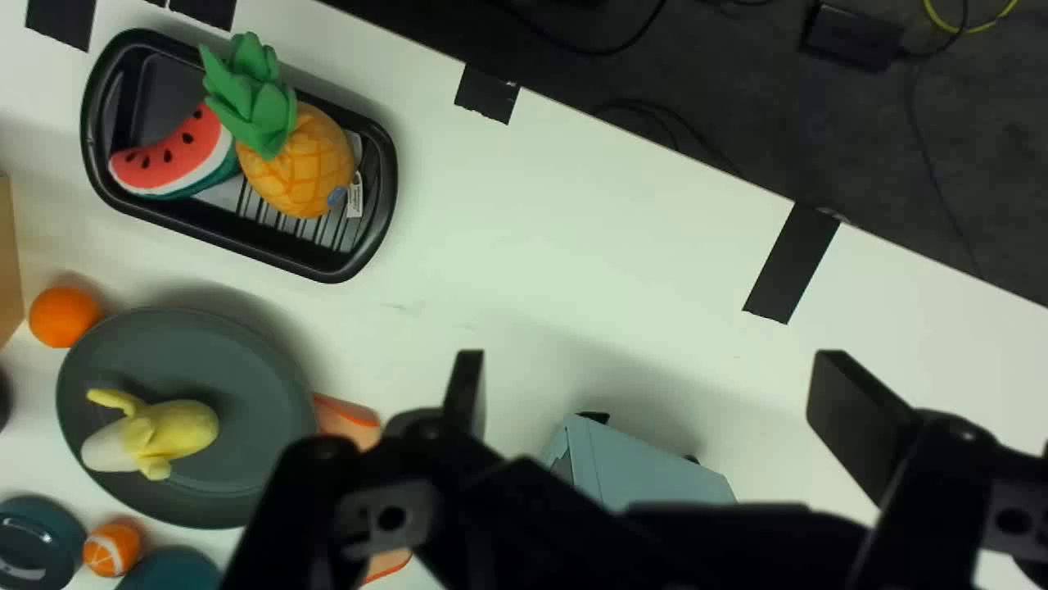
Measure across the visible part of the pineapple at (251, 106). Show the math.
Physical size ≈ 14.0 cm
Opposite edges: (200, 46), (333, 201)
Size in pixels = √((333 - 200)² + (201 - 46)²) = 204 px
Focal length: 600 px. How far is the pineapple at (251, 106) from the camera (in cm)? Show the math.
Depth = focal length · physical size / size in pixels = 600 · 14.0 / 204 = 41.2 cm
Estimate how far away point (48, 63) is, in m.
0.499
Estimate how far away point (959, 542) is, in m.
0.080
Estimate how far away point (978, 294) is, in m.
0.590
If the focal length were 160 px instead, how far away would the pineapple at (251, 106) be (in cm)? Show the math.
Depth = focal length · physical size / size in pixels = 160 · 14.0 / 204 = 11.0 cm
